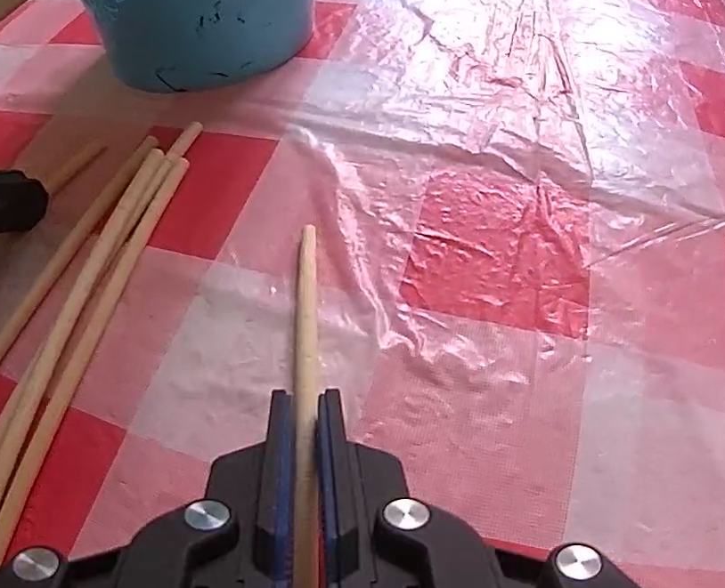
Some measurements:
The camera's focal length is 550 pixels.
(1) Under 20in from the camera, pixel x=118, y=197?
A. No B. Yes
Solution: B
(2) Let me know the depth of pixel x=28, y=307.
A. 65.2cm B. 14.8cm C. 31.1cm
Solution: B
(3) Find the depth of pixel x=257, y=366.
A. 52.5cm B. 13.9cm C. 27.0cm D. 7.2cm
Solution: B
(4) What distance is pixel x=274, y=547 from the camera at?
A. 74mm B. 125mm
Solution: A
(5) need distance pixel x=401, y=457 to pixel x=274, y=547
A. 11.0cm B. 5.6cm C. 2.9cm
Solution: B
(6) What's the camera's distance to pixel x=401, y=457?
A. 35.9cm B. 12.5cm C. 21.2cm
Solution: B
